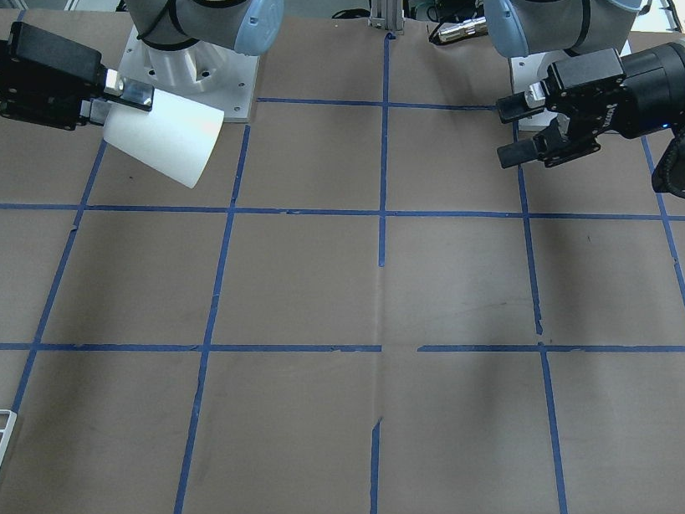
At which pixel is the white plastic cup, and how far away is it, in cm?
(177, 136), 51.1 cm
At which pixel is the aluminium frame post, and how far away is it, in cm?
(387, 12), 116.2 cm
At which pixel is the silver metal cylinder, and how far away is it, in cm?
(470, 28), 117.6 cm
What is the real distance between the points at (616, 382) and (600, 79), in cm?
50.6
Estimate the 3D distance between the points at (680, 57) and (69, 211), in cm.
91.5
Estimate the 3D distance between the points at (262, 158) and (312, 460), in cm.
52.4
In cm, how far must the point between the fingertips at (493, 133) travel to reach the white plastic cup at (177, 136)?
28.2
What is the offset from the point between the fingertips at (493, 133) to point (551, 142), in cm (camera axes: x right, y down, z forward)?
5.9, 0.3, 2.7
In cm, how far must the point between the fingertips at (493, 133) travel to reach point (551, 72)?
8.8
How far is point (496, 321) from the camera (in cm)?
88.1
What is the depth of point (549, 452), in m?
0.79
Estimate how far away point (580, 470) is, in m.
0.78
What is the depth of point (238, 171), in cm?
99.7
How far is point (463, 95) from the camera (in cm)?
110.2
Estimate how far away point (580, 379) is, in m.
0.84
